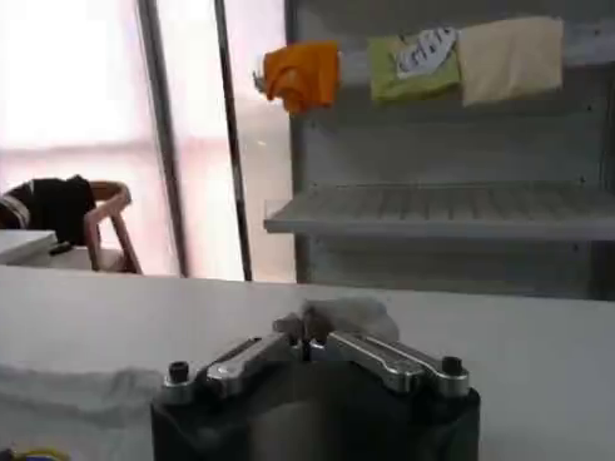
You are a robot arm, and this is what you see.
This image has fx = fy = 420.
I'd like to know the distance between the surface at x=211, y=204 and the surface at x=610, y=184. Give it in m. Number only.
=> 1.44
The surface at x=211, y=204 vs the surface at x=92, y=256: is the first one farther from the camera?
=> Yes.
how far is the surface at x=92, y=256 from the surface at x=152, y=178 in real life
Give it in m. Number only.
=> 0.62
